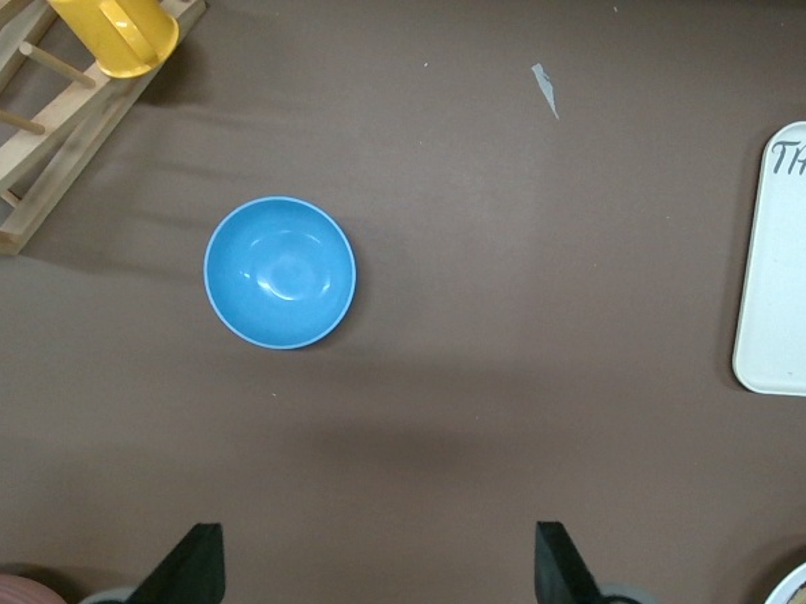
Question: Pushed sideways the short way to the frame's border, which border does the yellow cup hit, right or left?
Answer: left

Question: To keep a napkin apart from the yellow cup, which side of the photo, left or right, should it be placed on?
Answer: right

